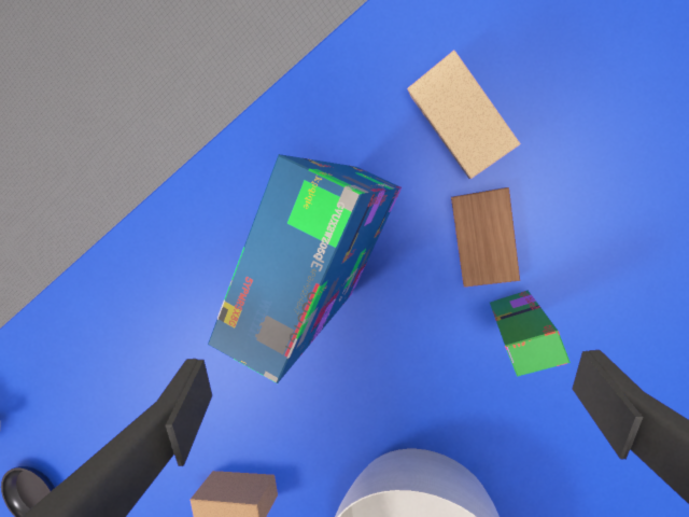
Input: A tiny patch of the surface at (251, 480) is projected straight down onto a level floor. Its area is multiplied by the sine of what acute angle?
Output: around 0°
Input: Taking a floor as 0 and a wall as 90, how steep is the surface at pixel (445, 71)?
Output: around 0°
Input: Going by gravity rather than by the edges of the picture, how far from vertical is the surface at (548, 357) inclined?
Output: around 90°
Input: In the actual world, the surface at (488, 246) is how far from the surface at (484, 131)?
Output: around 9 cm
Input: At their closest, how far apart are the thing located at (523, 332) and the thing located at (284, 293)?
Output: around 11 cm
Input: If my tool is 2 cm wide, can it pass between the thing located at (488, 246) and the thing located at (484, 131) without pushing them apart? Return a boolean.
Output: false
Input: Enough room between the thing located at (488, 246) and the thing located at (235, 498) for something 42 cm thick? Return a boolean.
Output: false
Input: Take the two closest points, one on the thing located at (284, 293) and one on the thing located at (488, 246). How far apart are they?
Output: around 4 cm
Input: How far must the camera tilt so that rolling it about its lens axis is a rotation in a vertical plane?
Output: around 72°
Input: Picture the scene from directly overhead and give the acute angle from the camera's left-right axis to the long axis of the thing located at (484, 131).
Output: around 53°
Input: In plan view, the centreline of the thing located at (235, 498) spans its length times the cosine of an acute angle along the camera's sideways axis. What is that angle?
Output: around 7°
